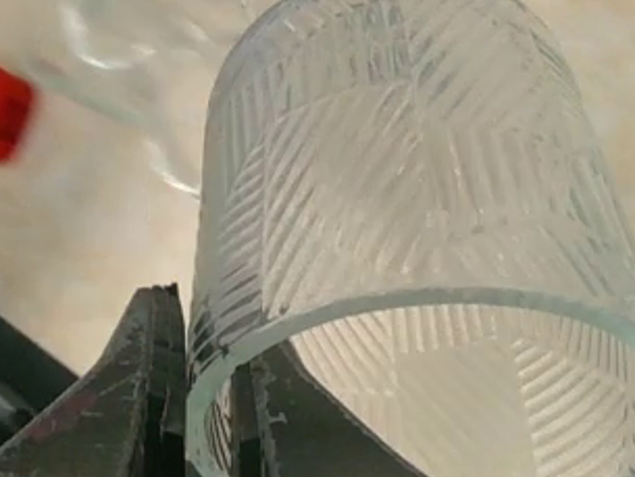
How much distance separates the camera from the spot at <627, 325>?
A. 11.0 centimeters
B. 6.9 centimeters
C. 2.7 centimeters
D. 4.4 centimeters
A.

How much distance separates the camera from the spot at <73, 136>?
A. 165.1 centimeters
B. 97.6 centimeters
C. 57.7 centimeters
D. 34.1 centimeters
C.

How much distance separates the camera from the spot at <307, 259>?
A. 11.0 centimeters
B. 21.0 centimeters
A.

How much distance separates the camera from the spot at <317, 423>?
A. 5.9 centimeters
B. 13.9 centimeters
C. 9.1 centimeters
C.

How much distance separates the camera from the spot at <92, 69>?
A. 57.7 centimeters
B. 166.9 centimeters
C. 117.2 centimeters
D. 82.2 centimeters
A.

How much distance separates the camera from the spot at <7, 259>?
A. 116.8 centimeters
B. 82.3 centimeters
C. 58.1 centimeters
C.

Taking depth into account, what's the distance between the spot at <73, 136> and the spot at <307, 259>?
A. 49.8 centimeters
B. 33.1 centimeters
A.

